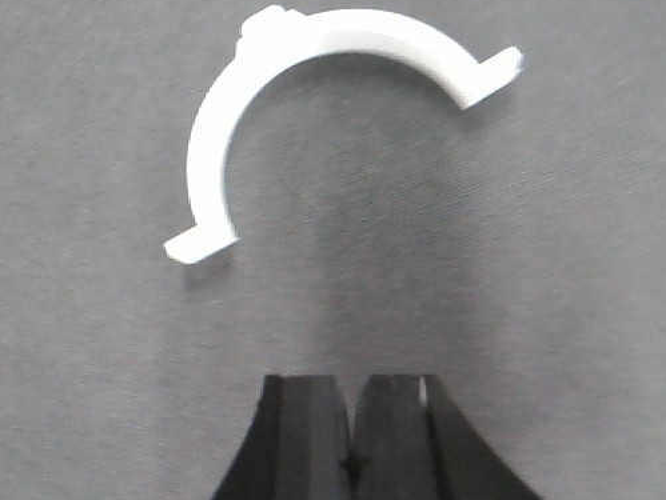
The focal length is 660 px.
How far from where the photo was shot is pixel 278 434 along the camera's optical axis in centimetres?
9.5

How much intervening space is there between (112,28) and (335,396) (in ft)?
0.800

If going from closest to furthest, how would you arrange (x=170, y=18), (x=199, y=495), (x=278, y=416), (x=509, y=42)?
(x=278, y=416)
(x=199, y=495)
(x=509, y=42)
(x=170, y=18)

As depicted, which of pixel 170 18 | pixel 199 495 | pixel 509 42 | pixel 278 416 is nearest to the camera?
pixel 278 416

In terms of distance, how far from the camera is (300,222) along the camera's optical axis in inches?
10.40

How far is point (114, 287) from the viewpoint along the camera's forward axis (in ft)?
0.882

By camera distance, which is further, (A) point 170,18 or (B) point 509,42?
(A) point 170,18

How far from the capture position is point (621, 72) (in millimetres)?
260

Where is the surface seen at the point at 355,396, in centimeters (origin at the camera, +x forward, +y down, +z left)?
(24.6, 5.5, -0.8)

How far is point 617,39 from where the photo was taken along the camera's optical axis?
263 millimetres

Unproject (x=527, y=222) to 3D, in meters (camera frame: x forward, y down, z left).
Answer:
(0.253, -0.011, -0.075)

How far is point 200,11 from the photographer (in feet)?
0.947

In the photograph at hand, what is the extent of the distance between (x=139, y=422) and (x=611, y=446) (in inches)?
6.88

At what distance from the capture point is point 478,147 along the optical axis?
0.261 m

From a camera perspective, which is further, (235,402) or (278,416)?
(235,402)

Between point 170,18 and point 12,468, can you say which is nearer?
point 12,468

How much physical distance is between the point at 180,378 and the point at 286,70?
13.3cm

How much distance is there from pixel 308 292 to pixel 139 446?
8.6cm

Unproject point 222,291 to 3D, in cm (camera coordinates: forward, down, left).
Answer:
(26.2, 1.6, 4.4)

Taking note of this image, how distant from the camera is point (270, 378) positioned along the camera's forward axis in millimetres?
111

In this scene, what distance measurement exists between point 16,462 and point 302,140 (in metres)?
0.167

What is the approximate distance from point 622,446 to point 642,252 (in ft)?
0.234

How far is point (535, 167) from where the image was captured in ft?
0.842
